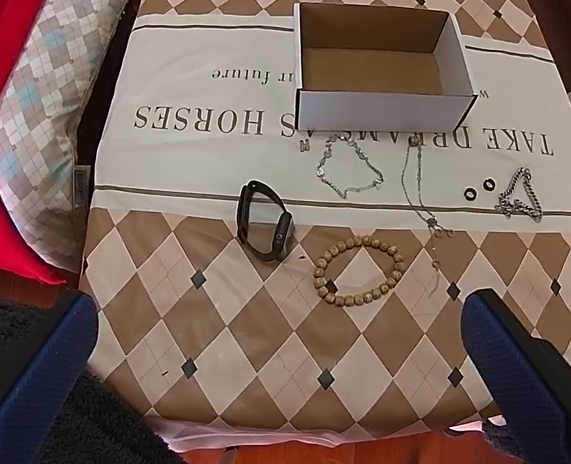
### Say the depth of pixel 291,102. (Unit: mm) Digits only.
463

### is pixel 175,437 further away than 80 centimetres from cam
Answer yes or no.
no

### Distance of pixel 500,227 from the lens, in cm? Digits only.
42.2

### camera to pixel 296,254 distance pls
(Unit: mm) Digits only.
411

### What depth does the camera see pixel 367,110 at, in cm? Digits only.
41.4

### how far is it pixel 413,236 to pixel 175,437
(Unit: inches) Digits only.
12.1

